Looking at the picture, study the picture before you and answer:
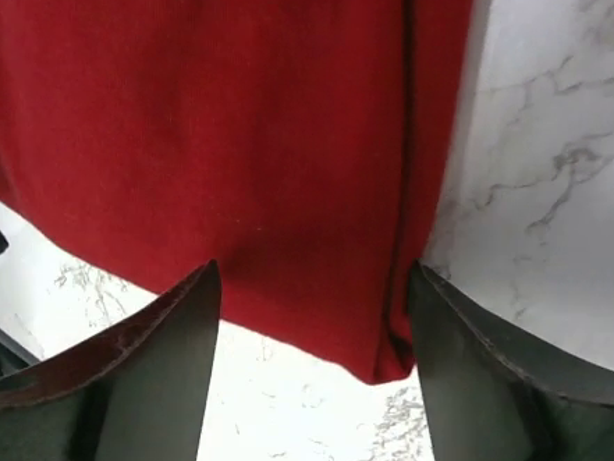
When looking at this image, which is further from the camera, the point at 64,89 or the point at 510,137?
the point at 64,89

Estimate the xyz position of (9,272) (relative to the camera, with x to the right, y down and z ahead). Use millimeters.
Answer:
(-180, 25, 333)

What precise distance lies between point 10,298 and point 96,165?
0.229 m

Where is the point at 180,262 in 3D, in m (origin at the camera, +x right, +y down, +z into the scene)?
(-0.039, 0.010, 0.172)

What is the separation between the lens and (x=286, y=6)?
0.120 m

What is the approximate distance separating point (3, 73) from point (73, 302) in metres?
0.147

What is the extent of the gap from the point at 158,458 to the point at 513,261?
9.0 centimetres

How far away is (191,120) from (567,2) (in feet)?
0.309

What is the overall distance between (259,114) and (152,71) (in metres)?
0.035

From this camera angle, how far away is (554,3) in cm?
10.2

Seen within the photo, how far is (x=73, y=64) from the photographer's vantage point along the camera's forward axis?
15.9cm

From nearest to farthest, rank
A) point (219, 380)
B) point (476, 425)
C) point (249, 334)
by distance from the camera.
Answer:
point (476, 425) < point (249, 334) < point (219, 380)

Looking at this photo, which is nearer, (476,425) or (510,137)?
(476,425)

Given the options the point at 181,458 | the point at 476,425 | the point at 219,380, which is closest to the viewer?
the point at 476,425

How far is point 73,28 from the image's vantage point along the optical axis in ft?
0.504

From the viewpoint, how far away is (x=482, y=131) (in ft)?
0.401

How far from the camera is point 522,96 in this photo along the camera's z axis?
11.4 cm

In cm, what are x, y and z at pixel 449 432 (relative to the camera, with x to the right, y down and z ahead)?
(2.8, 3.9, 10.7)

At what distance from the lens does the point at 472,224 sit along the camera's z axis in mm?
135

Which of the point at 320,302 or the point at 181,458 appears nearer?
the point at 181,458

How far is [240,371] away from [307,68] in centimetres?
14.3

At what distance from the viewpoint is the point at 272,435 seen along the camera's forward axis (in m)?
0.237

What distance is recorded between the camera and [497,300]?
0.460 feet
